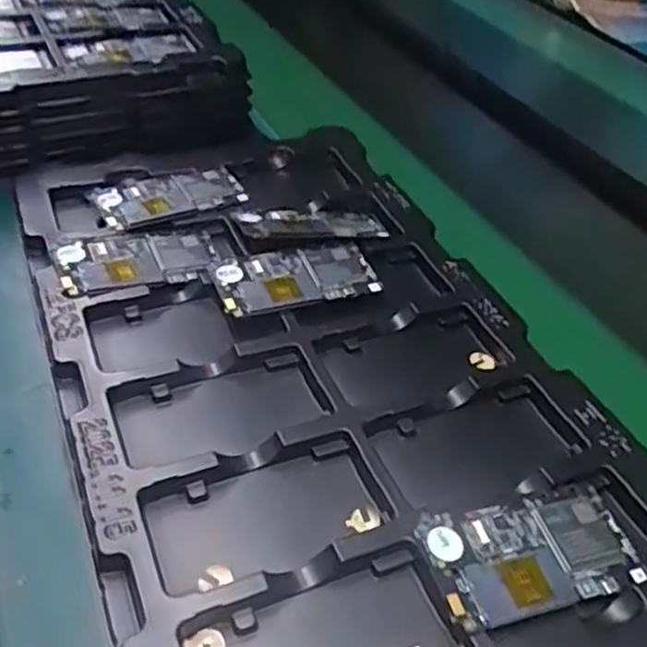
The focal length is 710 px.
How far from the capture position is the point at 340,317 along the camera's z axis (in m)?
0.532

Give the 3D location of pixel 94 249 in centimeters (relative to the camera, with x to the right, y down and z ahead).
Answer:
(-17.6, -5.7, 54.7)

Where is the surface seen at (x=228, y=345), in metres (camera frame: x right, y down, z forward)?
(-0.066, 0.015, 0.495)

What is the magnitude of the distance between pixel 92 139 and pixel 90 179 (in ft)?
0.236

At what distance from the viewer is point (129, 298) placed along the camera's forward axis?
1.712ft

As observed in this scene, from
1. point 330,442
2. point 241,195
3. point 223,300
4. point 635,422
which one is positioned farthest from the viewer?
point 635,422

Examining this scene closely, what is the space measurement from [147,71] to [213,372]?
1.115 ft

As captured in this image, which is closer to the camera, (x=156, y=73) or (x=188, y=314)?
(x=188, y=314)

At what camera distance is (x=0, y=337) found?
1.644ft

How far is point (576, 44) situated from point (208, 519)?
4.555 ft

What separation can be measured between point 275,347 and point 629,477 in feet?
0.802

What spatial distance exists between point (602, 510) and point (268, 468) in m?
0.200

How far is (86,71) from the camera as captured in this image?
0.656m

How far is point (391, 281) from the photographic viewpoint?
1.878 ft

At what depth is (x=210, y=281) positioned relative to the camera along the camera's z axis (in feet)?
1.787

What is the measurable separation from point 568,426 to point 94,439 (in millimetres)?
296

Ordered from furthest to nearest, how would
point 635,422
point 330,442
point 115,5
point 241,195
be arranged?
point 635,422, point 115,5, point 241,195, point 330,442

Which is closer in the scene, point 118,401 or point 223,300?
point 118,401

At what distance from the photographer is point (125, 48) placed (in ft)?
2.377

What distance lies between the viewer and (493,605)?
358 mm

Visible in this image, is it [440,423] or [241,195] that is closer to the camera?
[440,423]

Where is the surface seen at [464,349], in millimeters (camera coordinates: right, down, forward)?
(104, 19, 519)

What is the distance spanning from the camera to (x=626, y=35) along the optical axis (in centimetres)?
116.4
